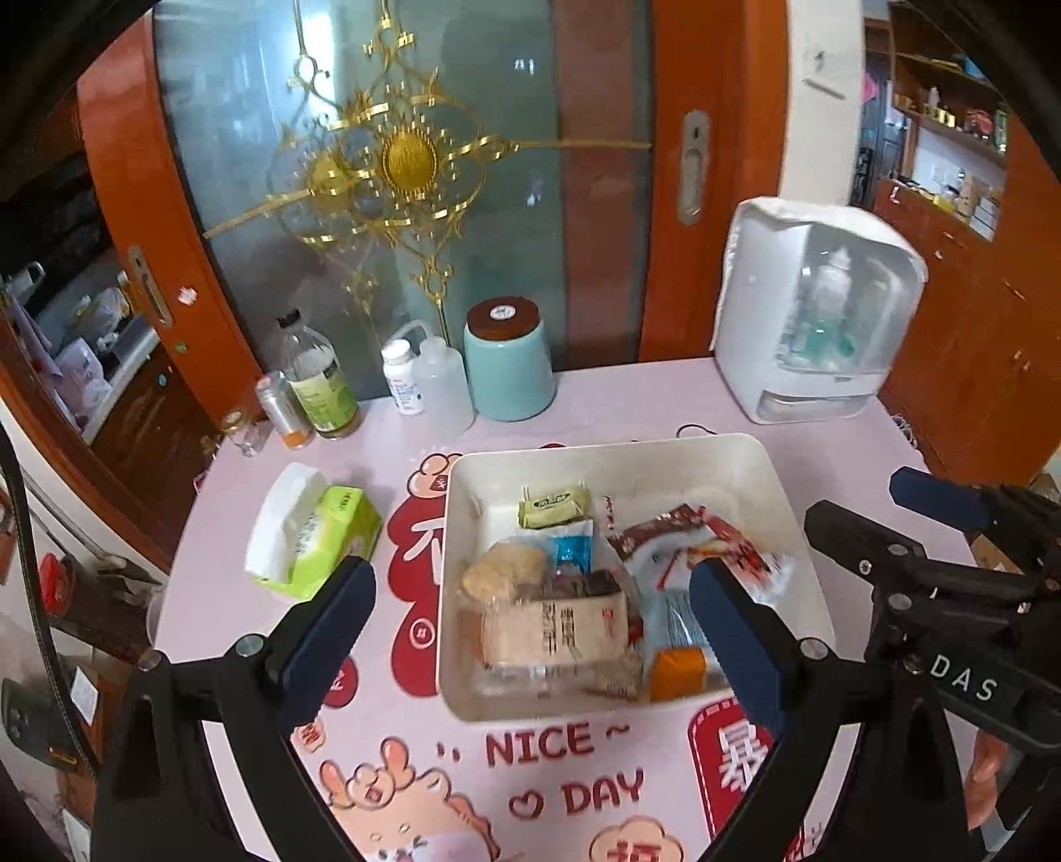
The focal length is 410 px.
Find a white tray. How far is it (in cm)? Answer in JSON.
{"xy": [616, 451], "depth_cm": 38.9}
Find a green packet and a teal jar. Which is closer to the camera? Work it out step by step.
Green packet: pixel (554, 503), depth ~ 39.9 cm
Teal jar: pixel (506, 361), depth ~ 46.4 cm
Depths: 39.9 < 46.4
Closer: green packet
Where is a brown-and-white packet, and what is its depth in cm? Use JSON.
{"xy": [663, 530], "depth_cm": 32.3}
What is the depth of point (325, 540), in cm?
35.4
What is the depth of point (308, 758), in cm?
26.4
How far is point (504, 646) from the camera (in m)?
0.293
